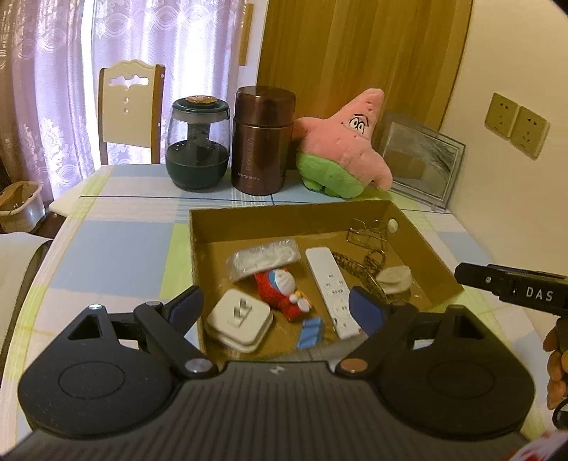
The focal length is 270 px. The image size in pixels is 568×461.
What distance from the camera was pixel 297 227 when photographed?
1.343 feet

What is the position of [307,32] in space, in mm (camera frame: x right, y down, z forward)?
(59, -372, 410)

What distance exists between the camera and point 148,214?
407mm

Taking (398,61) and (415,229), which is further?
(398,61)

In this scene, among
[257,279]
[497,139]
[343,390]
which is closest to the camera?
[343,390]

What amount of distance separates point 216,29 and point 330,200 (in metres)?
1.08

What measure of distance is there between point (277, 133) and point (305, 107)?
12.8 cm

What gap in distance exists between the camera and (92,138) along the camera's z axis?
1.13 meters

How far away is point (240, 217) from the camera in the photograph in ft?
1.20

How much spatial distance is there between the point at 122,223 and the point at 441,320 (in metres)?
0.43

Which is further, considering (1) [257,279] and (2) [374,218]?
(2) [374,218]

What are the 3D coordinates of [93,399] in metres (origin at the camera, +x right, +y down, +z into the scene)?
(-0.041, 0.039, 0.039)

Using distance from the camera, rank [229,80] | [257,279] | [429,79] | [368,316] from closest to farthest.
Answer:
[368,316], [257,279], [429,79], [229,80]

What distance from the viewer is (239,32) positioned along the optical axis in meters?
1.02

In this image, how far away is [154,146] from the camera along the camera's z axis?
3.336 feet

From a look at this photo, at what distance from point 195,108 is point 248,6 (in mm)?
526

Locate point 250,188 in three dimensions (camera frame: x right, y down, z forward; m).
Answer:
(-0.049, -0.069, 0.493)

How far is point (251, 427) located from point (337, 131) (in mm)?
493

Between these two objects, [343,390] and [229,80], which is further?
[229,80]

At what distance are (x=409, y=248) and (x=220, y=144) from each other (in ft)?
1.22

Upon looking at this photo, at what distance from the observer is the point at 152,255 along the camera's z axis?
344 mm

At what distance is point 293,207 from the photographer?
1.262 ft

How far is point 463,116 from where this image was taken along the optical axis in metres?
0.50
